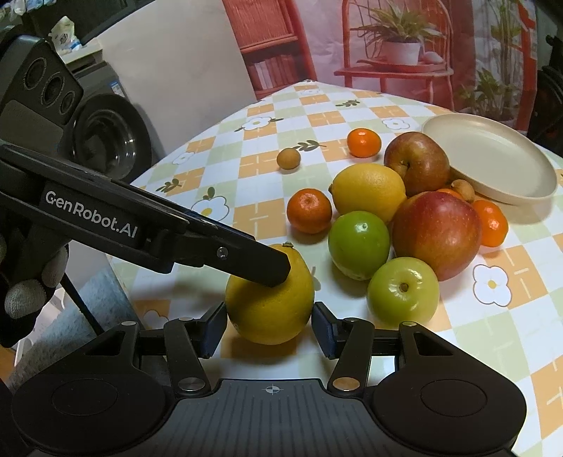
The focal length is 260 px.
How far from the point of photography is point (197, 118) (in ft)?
3.839

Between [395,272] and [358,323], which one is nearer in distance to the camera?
[358,323]

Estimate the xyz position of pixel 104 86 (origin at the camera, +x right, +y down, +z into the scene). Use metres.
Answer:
(-0.759, -0.738, 0.870)

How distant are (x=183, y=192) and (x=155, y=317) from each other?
0.629 feet

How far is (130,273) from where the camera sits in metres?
0.278

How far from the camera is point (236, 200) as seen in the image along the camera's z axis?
0.308 metres

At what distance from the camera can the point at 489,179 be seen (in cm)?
22.1

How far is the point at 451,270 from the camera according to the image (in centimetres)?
14.5

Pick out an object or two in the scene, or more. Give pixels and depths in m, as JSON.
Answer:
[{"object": "washing machine", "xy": [105, 137], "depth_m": 0.987}]

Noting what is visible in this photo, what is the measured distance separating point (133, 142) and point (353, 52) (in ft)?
3.309

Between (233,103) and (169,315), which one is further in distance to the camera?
(233,103)

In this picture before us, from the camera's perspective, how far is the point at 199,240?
0.101 meters

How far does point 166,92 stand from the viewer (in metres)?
1.049

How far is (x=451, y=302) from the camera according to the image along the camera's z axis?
16.1 cm

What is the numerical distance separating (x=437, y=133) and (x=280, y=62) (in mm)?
636

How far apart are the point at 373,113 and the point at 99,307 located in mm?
494

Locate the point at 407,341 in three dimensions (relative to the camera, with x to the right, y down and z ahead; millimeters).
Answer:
(46, 32, 75)

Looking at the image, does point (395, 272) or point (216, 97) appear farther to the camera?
point (216, 97)
